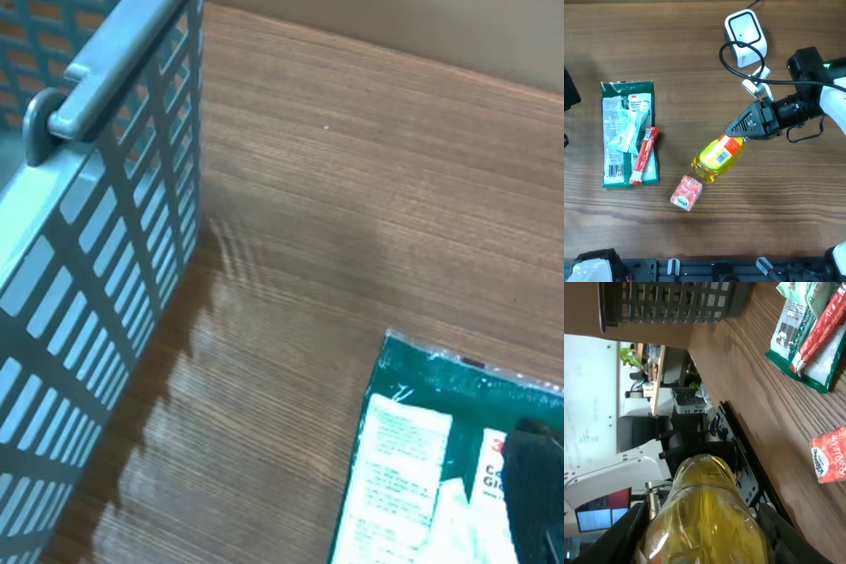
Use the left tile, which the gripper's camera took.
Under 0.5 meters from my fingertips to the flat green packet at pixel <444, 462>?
yes
